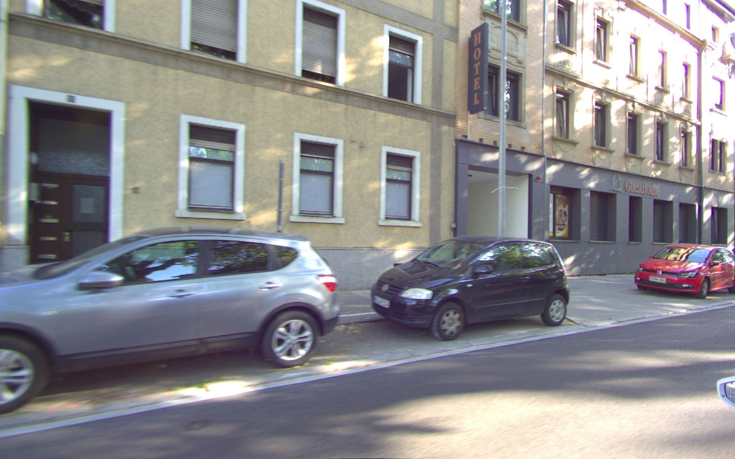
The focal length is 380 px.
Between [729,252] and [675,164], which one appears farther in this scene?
[675,164]

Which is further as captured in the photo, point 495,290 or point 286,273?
point 495,290

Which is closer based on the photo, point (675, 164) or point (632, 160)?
point (632, 160)

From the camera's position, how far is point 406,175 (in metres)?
11.2

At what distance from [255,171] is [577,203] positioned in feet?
41.0

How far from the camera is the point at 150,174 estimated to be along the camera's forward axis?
7756 millimetres

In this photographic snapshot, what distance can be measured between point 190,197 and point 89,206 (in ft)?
6.79

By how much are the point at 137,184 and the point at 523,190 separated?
11779mm

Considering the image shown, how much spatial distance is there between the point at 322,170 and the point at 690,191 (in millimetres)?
20530

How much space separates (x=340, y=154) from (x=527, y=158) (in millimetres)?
7146

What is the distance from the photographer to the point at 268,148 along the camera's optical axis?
893cm

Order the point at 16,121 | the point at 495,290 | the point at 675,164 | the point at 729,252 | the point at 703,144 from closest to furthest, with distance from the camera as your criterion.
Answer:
the point at 495,290 → the point at 16,121 → the point at 729,252 → the point at 675,164 → the point at 703,144

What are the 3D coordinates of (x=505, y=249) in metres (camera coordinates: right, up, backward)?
(2.89, -0.35, -8.05)

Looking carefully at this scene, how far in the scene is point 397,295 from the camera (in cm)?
574

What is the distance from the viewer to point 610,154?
16.1 m

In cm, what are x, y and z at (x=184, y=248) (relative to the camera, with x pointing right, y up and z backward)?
(-235, -19, -476)

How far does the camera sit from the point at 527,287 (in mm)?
6649

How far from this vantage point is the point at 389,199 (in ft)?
35.8

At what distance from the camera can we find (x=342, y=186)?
32.4ft

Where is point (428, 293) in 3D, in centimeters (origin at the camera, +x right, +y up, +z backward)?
(88, -88, -567)

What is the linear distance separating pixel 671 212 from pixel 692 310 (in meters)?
12.9

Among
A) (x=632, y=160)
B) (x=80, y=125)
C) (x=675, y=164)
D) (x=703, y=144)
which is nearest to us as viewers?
(x=80, y=125)

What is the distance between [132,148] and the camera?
24.9 feet
